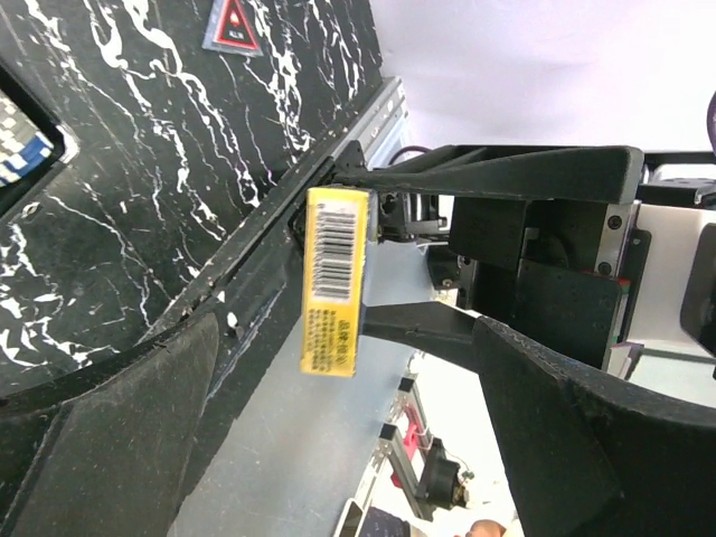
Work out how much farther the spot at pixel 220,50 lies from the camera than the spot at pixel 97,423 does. Around 316 millimeters.
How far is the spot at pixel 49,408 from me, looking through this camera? Around 67 millimeters.
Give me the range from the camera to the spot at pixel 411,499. Around 1007 millimeters.
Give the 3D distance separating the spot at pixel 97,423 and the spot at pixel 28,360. Around 259 millimeters.
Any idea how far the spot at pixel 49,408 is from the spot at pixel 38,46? Around 295 millimeters.
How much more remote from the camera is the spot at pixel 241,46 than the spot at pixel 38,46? Around 139 millimeters.
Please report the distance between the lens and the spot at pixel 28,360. Around 278 millimeters.
